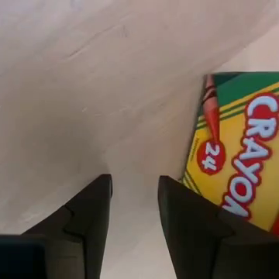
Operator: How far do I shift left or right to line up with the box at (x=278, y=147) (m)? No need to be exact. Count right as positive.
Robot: 0.05
